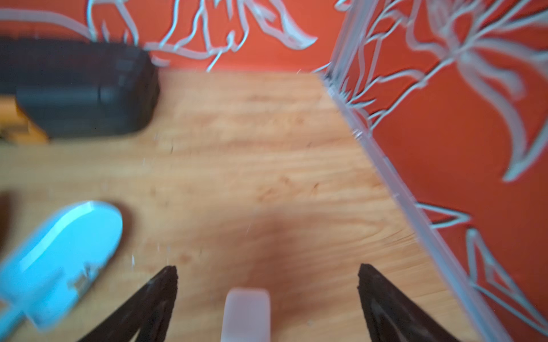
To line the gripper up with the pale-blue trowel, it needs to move 18.7 cm left.
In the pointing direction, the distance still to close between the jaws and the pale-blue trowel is 4.7 cm.
